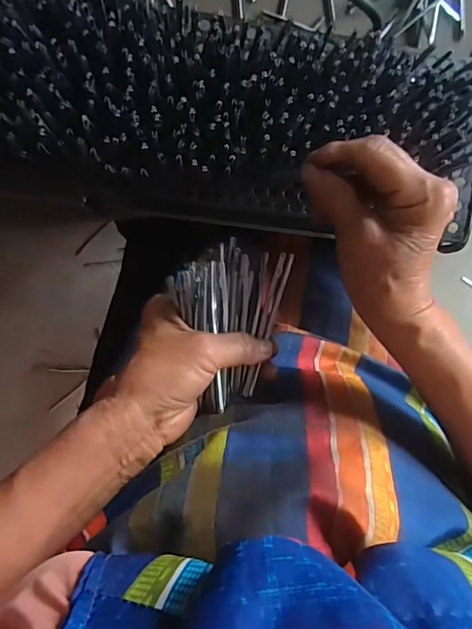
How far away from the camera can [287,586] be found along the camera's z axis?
0.544ft

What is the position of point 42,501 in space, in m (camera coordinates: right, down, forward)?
(-0.112, 0.108, 0.274)

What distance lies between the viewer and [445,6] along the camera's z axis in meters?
0.45

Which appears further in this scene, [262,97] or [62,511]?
[262,97]

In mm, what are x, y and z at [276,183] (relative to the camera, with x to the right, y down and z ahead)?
(31, -100, 361)

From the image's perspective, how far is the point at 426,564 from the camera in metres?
0.20

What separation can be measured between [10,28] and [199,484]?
1.025 ft

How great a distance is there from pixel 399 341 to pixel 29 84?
29.0 cm

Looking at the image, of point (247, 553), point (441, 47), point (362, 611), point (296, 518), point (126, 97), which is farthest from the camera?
point (441, 47)

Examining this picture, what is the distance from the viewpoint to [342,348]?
41.1cm

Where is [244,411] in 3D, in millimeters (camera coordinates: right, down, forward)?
(6, 66, 321)

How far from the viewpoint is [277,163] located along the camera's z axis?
35.4 centimetres

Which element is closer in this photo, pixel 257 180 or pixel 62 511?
pixel 62 511

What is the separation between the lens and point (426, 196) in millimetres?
258

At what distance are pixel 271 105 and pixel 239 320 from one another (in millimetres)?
149

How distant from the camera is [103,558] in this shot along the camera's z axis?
230mm

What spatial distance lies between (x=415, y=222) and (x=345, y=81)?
0.430 feet

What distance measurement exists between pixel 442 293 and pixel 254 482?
866mm

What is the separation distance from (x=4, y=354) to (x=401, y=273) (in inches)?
34.40

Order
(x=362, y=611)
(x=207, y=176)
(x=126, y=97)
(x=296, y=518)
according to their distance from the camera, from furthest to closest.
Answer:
(x=207, y=176) → (x=126, y=97) → (x=296, y=518) → (x=362, y=611)

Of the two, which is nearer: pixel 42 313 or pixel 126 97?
pixel 126 97

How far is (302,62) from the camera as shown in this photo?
0.33 meters

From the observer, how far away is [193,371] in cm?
29.4
